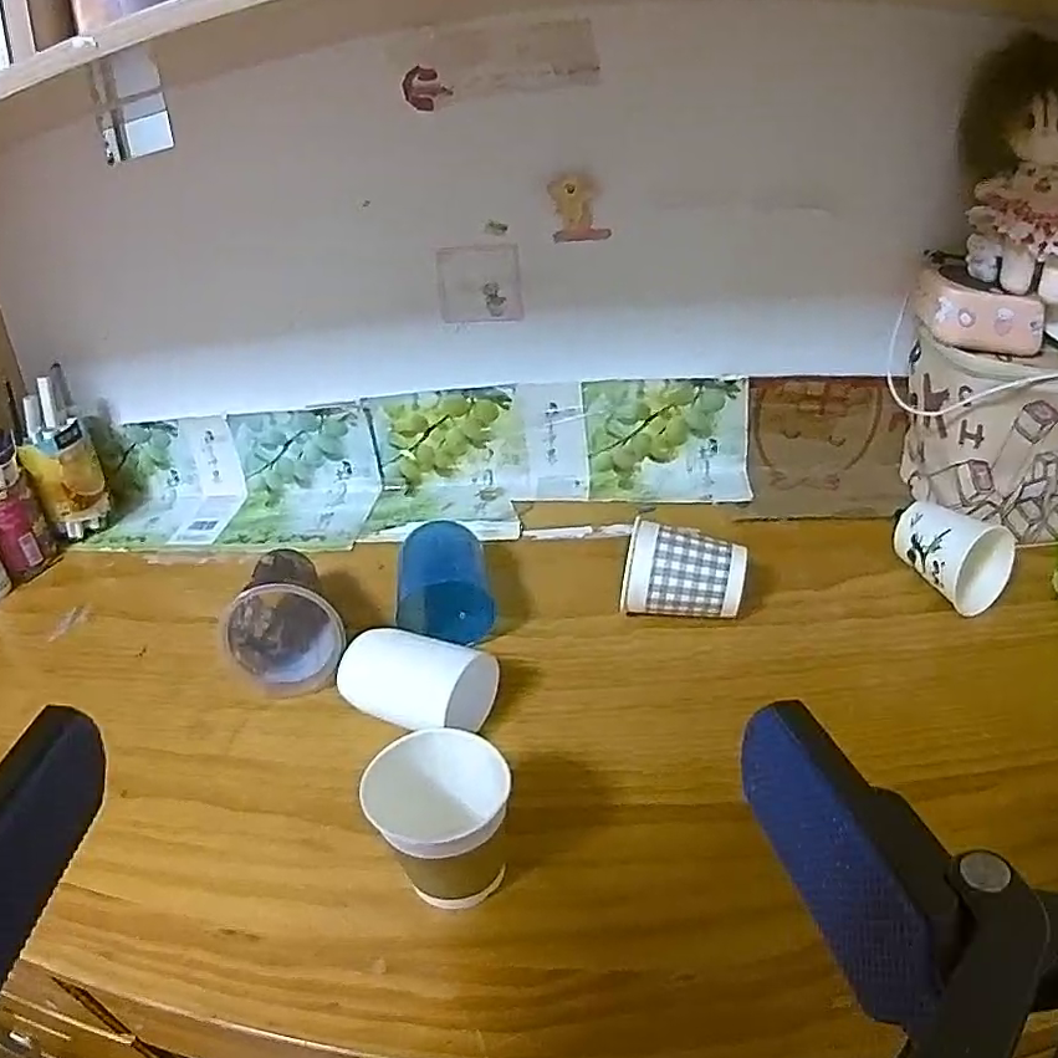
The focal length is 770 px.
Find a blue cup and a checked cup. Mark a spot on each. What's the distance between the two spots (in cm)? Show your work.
Blue cup: at (444, 582), depth ≈ 53.3 cm
Checked cup: at (681, 567), depth ≈ 50.6 cm
Offset across the image ≈ 16.3 cm
Depth offset = 53.3 − 50.6 = 2.7 cm
Total distance = √(offset across the image² + depth offset²) = √(16.3² + 2.7²) = 16.5 cm
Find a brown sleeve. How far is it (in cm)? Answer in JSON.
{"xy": [451, 870], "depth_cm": 33.7}
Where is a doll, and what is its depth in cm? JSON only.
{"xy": [1044, 211], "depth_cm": 41.2}
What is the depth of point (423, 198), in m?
0.631
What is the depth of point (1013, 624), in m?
0.440
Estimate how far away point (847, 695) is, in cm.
43.4
